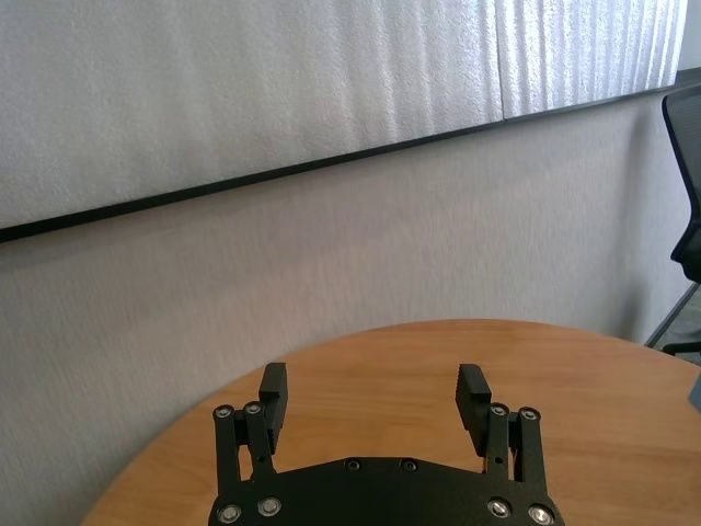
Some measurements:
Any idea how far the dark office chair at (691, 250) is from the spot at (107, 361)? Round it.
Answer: About 177 centimetres.
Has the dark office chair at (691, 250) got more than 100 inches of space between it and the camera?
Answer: No
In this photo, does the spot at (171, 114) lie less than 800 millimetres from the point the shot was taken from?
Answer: Yes
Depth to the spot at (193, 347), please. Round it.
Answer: 52 centimetres, roughly.
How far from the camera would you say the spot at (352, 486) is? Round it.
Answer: It's roughly 11 centimetres from the lens.
